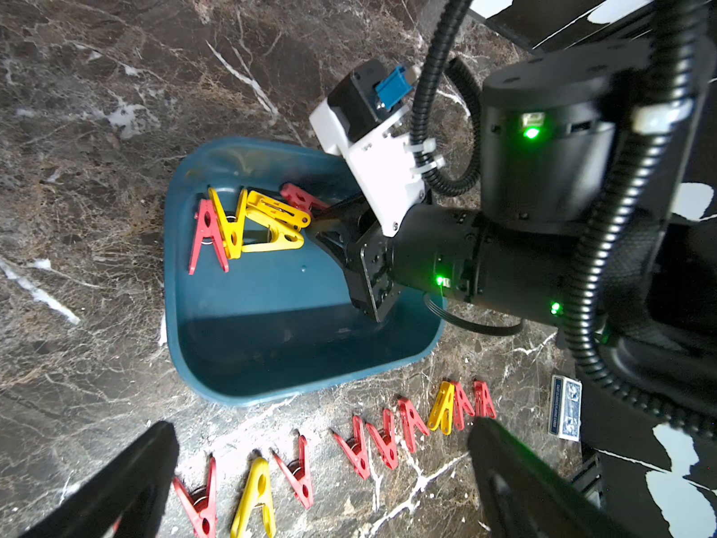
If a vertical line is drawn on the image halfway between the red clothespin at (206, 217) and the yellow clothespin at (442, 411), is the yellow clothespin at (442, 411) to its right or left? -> right
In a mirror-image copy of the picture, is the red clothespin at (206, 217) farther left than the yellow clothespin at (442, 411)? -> no
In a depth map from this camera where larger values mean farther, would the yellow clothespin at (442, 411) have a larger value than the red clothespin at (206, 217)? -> yes
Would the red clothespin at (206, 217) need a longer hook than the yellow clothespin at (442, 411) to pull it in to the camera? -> no
